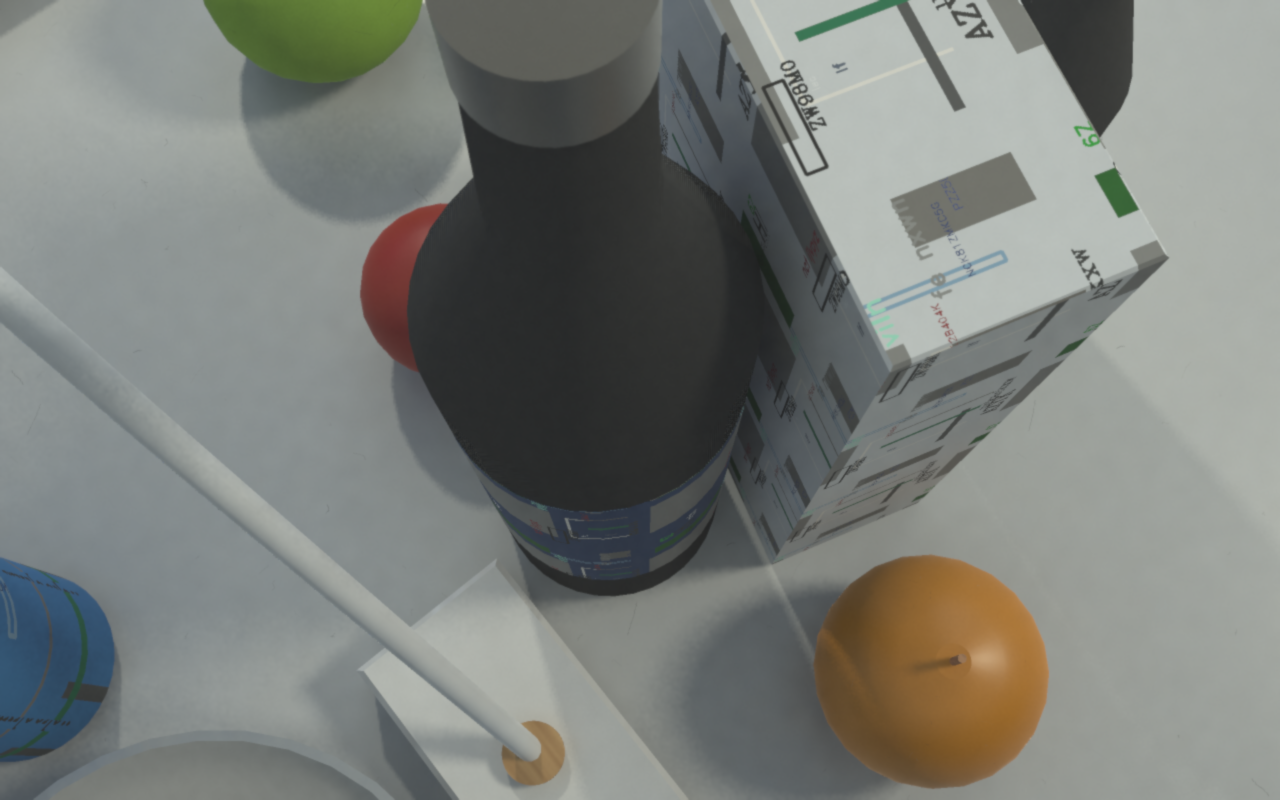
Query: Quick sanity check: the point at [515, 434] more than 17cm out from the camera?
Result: yes
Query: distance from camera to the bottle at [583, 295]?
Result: 21.5cm
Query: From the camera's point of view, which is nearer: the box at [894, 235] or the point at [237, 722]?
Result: the box at [894, 235]
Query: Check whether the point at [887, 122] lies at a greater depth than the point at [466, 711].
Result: no
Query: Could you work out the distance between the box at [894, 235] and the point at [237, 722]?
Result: 30.0cm
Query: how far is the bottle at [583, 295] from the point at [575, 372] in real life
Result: 2.0cm
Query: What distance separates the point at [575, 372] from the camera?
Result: 23.1cm
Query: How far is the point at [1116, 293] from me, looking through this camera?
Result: 24.0cm
